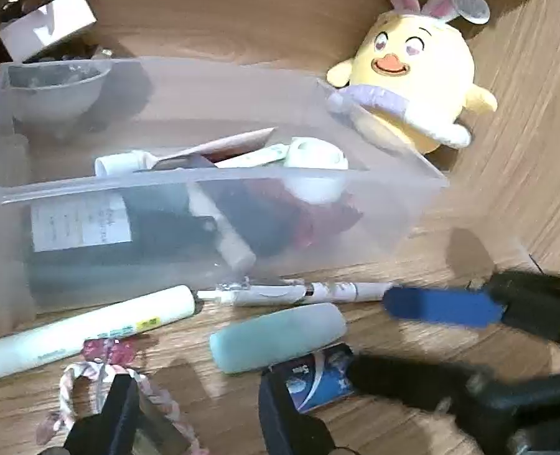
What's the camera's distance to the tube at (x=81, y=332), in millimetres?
139 millimetres.
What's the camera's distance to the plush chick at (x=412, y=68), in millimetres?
378 millimetres.
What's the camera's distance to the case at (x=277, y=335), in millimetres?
174 millimetres.
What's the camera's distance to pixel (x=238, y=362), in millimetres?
160 millimetres.
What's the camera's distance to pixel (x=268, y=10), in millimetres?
390 millimetres.
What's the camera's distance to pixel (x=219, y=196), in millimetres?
154 millimetres.
